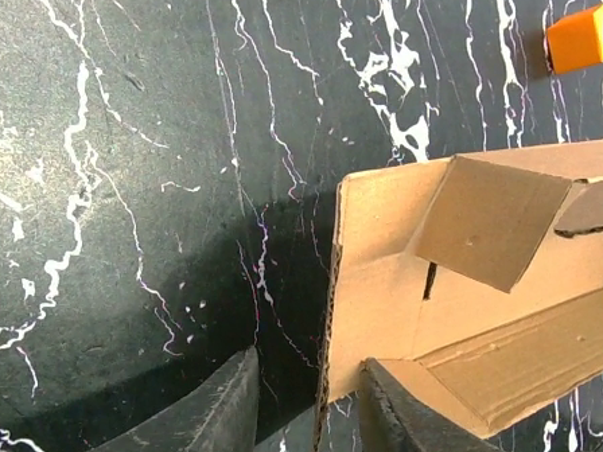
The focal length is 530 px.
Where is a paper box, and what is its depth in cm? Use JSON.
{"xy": [500, 276], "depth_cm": 15.4}
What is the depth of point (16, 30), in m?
0.13
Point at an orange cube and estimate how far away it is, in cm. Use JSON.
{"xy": [583, 38], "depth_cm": 30.7}
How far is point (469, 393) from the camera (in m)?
0.20
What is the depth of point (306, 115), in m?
0.19
